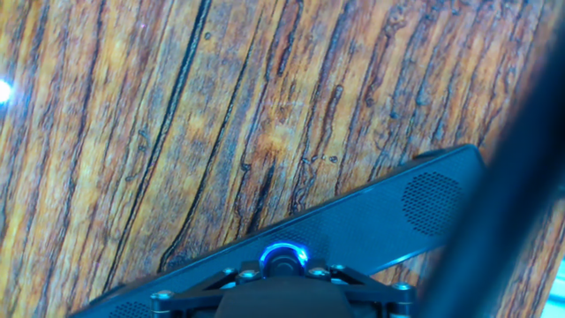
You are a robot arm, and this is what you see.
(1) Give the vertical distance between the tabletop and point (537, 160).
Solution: 0.0 cm
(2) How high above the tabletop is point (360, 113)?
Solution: 0.0 cm
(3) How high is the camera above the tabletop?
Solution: 32.9 cm
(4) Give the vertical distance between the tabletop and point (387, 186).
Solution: 5.4 cm
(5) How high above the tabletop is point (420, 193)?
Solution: 5.4 cm
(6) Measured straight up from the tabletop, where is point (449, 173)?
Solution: 5.4 cm
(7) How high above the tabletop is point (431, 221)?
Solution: 5.6 cm
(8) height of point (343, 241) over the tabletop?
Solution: 5.6 cm
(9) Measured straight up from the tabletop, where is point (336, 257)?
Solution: 5.7 cm
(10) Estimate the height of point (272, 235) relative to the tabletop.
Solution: 5.5 cm
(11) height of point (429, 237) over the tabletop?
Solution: 5.7 cm
